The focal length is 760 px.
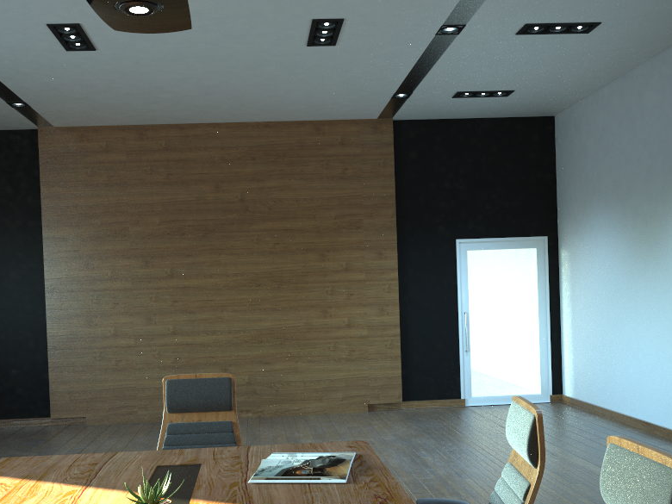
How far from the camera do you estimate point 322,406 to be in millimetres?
9574

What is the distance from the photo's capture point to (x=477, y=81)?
27.3ft

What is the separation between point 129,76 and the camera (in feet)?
24.5

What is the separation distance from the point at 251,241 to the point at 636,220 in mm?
4423

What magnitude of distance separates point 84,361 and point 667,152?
6.90 metres

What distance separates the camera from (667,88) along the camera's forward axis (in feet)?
24.7

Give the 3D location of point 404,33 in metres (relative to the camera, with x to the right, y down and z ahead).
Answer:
(0.57, -1.85, 6.67)

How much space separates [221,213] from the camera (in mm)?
9576

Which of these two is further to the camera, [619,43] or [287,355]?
[287,355]

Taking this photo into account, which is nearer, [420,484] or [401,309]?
[420,484]

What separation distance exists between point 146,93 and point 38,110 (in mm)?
1435

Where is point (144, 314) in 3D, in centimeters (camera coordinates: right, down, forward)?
(-239, 77, 940)

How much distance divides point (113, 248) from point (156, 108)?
1.85 metres

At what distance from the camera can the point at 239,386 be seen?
9477 millimetres

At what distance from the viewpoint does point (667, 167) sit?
753 centimetres

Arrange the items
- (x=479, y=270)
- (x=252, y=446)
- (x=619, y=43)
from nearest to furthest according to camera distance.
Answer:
(x=252, y=446)
(x=619, y=43)
(x=479, y=270)

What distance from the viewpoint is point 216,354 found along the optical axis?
947 centimetres

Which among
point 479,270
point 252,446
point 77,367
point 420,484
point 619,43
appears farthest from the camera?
point 479,270

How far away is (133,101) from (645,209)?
5494mm

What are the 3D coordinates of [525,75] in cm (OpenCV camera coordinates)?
(196, -182, 819)

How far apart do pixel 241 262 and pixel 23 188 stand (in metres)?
2.87

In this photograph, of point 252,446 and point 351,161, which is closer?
point 252,446

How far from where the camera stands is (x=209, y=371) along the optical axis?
31.0 feet
